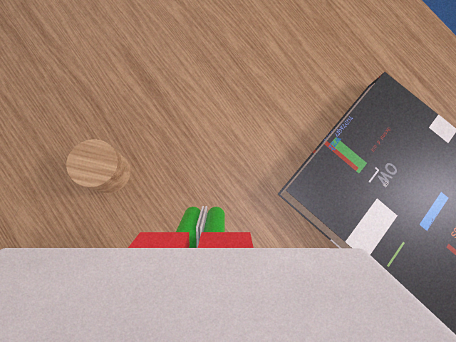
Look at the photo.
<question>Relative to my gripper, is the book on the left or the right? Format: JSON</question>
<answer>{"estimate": "right"}</answer>
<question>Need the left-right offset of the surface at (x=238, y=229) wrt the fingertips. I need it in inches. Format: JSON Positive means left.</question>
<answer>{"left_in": -0.9}</answer>
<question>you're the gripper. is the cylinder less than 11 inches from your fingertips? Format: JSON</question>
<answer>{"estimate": true}</answer>
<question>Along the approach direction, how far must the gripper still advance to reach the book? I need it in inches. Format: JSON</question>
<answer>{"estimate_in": 3.2}</answer>
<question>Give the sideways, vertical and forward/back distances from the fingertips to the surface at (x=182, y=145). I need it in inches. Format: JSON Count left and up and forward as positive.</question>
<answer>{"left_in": 1.2, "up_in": 1.5, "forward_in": 4.3}</answer>
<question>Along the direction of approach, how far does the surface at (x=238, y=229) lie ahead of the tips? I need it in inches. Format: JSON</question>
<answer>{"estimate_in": 3.3}</answer>
